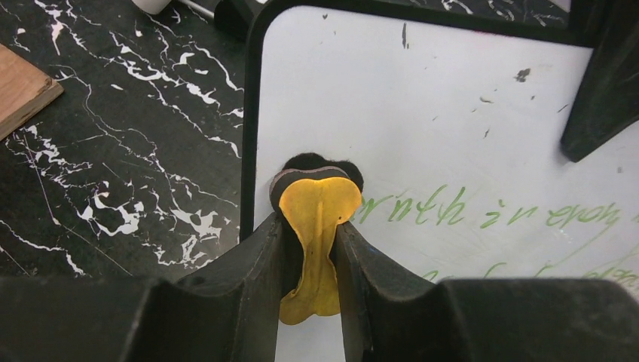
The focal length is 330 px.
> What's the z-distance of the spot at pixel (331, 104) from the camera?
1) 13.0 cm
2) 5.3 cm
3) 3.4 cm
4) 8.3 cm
1
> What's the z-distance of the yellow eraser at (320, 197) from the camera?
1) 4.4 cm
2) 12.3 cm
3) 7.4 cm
2
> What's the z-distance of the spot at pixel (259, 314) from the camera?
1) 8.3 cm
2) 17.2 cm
1
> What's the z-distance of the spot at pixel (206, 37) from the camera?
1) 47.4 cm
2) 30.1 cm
2
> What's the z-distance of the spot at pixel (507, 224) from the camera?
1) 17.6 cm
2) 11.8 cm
1
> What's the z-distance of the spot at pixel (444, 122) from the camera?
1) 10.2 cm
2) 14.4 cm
2
